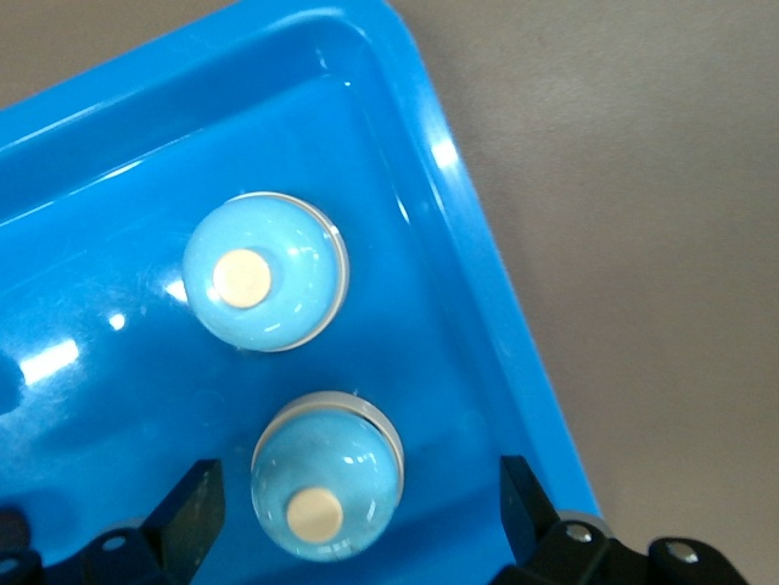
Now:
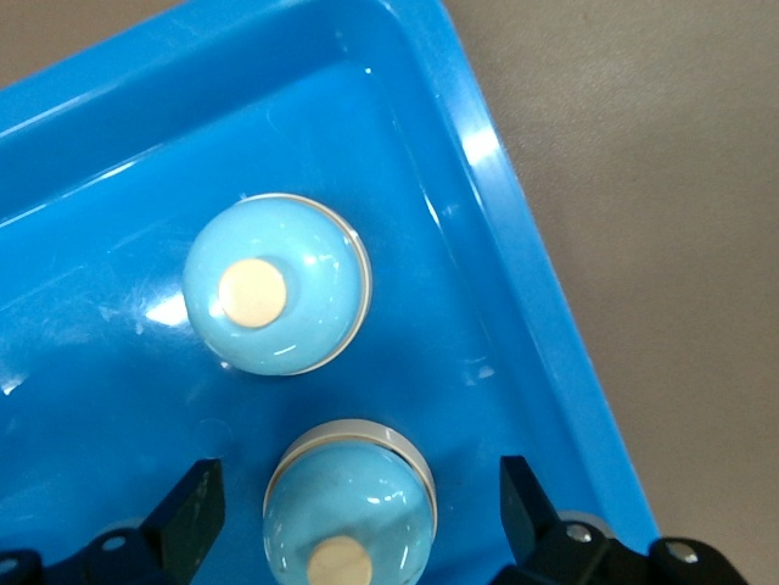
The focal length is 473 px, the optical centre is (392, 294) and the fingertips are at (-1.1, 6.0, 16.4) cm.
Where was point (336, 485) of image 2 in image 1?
[314, 447]
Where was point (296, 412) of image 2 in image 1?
[282, 384]
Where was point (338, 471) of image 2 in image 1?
[317, 434]
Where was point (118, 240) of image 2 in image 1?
[124, 231]
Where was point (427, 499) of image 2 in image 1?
[395, 461]
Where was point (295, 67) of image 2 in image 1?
[281, 81]
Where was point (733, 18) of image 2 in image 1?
[669, 43]
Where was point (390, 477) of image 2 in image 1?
[361, 440]
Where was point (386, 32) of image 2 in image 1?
[360, 52]
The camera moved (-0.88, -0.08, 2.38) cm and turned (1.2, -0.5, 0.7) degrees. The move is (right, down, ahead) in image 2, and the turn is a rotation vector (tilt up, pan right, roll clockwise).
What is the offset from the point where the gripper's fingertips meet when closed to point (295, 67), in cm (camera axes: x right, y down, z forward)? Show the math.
Match in image 1: (281, 81)
Lens distortion: small
Corrected for the turn = (281, 81) rotated by (-1.2, 0.5, -0.7) degrees = (284, 95)
Parallax in y = 95 - 67 = 28 px
Pixels from centre = 95 - 294 = -199 px
Depth = (focal length * move down - pixels from centre * move ahead) / parallax = (473 * (-0.08) - (-199) * 2.38) / 28 = (-37.84 - (-473.62)) / 28 = 435.78 / 28 = 15.6 cm
Right of the camera = (x - centre x) * depth / focal length = (295 - 392) * 15.6 / 473 = -3.2 cm
Down from the camera = (y - centre y) * depth / focal length = (67 - 294) * 15.6 / 473 = -7.5 cm
Offset = (right, down, depth) - fingertips = (-3.2, -7.5, 15.6) - (-1.1, 6.0, 16.4) = (-2.1, -13.5, -0.8) cm
Between the fingers? no
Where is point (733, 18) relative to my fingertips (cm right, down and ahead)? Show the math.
Match in image 1: (669, 43)
Lens distortion: small
Corrected for the turn = (669, 43) rotated by (-1.2, 0.5, -0.7) degrees = (668, 51)
Parallax in x = 668 - 733 = -65 px
Pixels from centre = 668 - 392 = 276 px
Depth = (focal length * move right - pixels from centre * move ahead) / parallax = (473 * (-0.88) - 276 * 2.38) / (-65) = (-416.24 - 656.88) / (-65) = -1073.12 / (-65) = 16.5 cm
Right of the camera = (x - centre x) * depth / focal length = (733 - 392) * 16.5 / 473 = 11.9 cm
Down from the camera = (y - centre y) * depth / focal length = (18 - 294) * 16.5 / 473 = -9.6 cm
Offset = (right, down, depth) - fingertips = (11.9, -9.6, 16.5) - (-1.1, 6.0, 16.4) = (13.0, -15.6, 0.1) cm
Between the fingers? no
